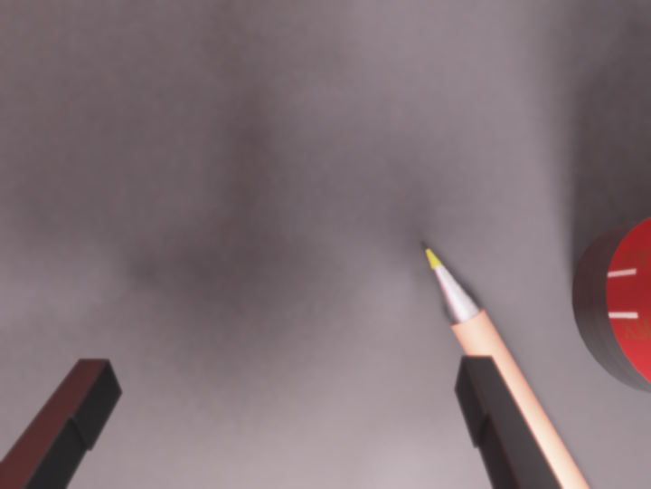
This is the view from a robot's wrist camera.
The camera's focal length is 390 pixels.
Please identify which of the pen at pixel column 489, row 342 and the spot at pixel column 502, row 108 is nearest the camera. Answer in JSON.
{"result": "pen at pixel column 489, row 342"}
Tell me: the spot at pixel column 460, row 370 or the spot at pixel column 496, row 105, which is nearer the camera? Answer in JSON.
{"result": "spot at pixel column 460, row 370"}
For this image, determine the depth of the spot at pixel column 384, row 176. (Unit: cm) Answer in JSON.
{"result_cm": 13.2}
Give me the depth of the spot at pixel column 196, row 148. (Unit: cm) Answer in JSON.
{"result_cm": 13.0}
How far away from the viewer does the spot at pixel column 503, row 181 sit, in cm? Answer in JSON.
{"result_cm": 13.4}
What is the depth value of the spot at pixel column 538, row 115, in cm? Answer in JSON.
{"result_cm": 13.9}
